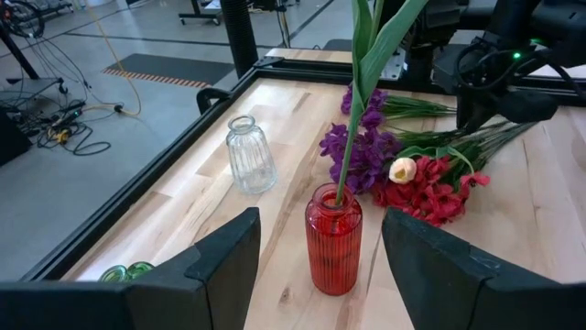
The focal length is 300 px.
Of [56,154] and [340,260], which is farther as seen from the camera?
[56,154]

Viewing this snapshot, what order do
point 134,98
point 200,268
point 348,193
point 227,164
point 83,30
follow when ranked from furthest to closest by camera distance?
point 83,30, point 134,98, point 227,164, point 348,193, point 200,268

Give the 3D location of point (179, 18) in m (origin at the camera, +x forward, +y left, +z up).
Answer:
(4.224, 1.662, 2.137)

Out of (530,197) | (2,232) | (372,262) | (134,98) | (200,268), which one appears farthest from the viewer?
(134,98)

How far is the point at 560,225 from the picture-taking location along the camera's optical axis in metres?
0.352

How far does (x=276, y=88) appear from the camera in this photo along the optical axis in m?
0.677

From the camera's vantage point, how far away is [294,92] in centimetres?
65.5

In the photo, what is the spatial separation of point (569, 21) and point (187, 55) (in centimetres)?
339.9

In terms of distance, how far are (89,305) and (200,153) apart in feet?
1.694

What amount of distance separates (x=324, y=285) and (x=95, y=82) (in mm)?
3408

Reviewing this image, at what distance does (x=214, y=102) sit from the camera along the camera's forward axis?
2.113ft

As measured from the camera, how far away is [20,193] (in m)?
1.817

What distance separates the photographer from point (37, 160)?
2052 mm

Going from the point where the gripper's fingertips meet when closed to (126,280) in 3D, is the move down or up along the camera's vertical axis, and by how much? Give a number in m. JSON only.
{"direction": "down", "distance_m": 0.086}

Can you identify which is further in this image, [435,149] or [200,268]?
[435,149]

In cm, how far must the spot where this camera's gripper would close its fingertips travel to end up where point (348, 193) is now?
15.0

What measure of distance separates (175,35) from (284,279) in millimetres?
4109

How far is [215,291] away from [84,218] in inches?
76.23

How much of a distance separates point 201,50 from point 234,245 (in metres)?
3.560

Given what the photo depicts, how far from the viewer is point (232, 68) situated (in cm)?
282.0

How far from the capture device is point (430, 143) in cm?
42.5

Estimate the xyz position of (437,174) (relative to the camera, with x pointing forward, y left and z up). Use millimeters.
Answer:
(361, -173, -8)

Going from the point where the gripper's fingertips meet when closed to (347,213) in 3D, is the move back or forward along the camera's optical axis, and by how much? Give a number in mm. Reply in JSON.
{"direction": "forward", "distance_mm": 138}

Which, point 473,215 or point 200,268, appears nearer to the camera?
point 200,268

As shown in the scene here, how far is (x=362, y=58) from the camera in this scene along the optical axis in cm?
18.9

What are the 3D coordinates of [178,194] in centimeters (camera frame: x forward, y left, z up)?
(45.8, 18.2, -4.2)

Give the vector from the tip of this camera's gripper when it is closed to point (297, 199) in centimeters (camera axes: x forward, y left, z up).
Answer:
(31.8, 0.8, -2.6)
